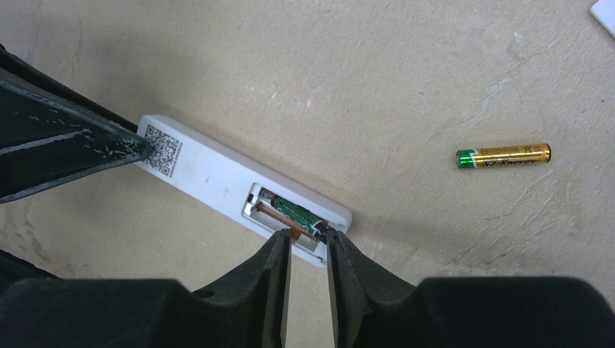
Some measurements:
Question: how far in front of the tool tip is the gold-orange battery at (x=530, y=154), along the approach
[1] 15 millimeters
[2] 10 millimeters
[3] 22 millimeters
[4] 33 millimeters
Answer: 4

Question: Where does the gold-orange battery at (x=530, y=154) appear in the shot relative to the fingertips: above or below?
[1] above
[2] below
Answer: 1

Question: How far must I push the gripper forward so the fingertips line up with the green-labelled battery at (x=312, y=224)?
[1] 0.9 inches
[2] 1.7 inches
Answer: 1

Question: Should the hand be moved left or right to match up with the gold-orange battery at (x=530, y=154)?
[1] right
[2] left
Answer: 1

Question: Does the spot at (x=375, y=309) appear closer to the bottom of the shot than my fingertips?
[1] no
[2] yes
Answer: 2

